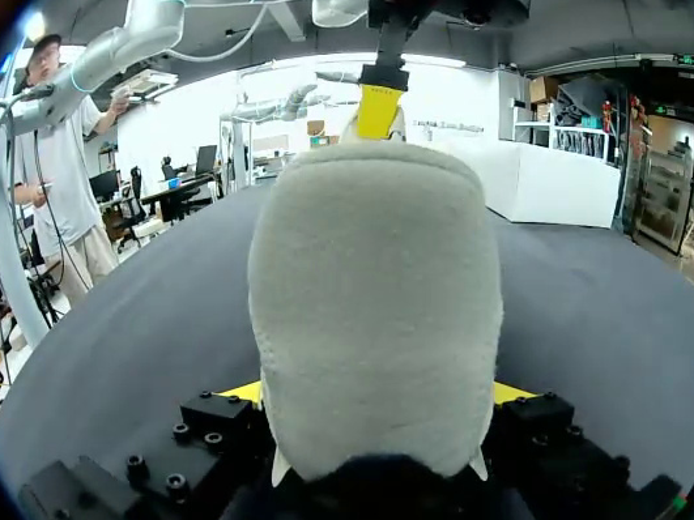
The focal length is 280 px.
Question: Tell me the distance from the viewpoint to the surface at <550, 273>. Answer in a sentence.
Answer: The camera's distance to the surface at <550, 273> comes out to 239mm.

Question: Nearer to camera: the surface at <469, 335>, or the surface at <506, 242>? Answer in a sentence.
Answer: Of the two, the surface at <469, 335> and the surface at <506, 242>, the one nearest the camera is the surface at <469, 335>.

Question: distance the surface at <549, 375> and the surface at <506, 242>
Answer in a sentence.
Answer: The estimated distance from the surface at <506, 242> to the surface at <549, 375> is 240mm.

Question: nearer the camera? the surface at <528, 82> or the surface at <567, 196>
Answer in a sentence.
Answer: In this photo, of the surface at <528, 82> and the surface at <567, 196>, the one closer to the camera is the surface at <567, 196>.

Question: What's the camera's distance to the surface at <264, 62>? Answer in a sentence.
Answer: The camera's distance to the surface at <264, 62> comes out to 3695mm.

